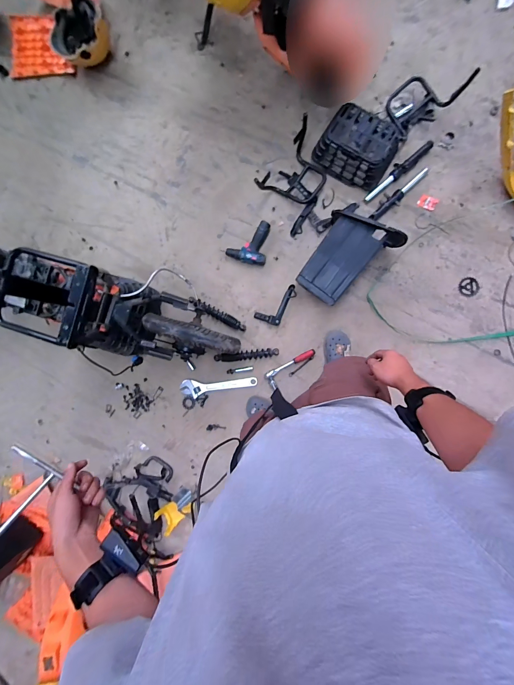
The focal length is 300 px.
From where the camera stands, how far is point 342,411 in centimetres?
49.5

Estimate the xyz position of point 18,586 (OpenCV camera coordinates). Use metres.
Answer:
(-1.048, 1.072, 1.312)

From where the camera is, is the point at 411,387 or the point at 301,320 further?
the point at 301,320

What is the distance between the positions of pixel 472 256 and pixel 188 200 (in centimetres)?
125.4

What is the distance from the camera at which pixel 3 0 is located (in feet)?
4.97

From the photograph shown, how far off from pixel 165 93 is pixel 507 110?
1.33 meters

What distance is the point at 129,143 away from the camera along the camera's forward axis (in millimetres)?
1365

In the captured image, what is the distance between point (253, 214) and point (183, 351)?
0.68m

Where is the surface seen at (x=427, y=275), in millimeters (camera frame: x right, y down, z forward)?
(721, -284, 1266)

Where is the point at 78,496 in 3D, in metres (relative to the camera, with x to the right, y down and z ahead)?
(-0.291, 0.252, 0.489)

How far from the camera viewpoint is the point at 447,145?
49.27 inches

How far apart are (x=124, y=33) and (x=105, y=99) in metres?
0.31

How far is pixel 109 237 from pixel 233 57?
0.98m

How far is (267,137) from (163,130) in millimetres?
473

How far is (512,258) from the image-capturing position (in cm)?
123.2

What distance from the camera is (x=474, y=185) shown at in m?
1.24

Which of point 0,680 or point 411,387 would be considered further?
point 0,680

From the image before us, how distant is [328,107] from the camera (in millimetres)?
1242

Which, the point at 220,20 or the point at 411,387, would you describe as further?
the point at 220,20

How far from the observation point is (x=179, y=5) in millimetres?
1329

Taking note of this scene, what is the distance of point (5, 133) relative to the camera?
55.28 inches
